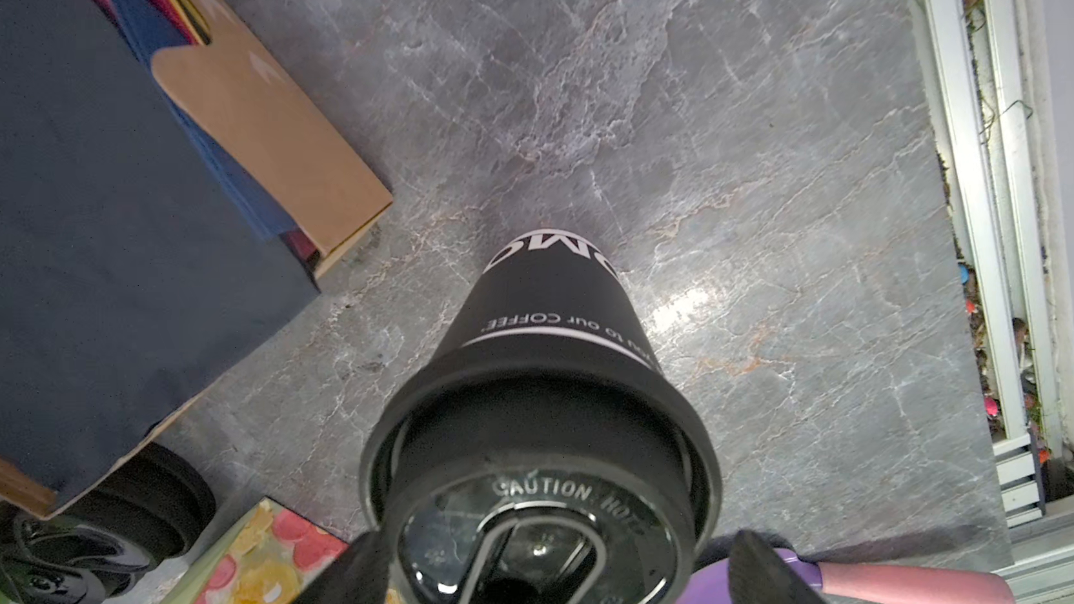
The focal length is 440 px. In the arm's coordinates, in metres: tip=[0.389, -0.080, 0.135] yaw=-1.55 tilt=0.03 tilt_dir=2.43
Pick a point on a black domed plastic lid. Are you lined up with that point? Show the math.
Black domed plastic lid: at (539, 515)
Spot straight below the gripper: (553, 547)
Offset right in the picture ≈ -0.003 m
Offset up in the picture ≈ 0.014 m
Picture right, in the arm's axes = (cos(yaw), sin(yaw)) = (cos(-1.55), sin(-1.55)) = (0.021, -1.000)
Picture up, in the arm's axes = (-sin(yaw), cos(yaw)) = (1.000, 0.021)
Move = offset right × picture right + offset up × picture up = -0.003 × (0.021, -1.000) + 0.014 × (1.000, 0.021) = (0.014, 0.003) m
Goal = tip + move = (0.389, -0.080) + (0.014, 0.003) = (0.403, -0.077) m
Length of the move = √(0.014² + 0.003²) = 0.014 m
Lined up (within 0.02 m)? 0.014 < 0.02, so yes
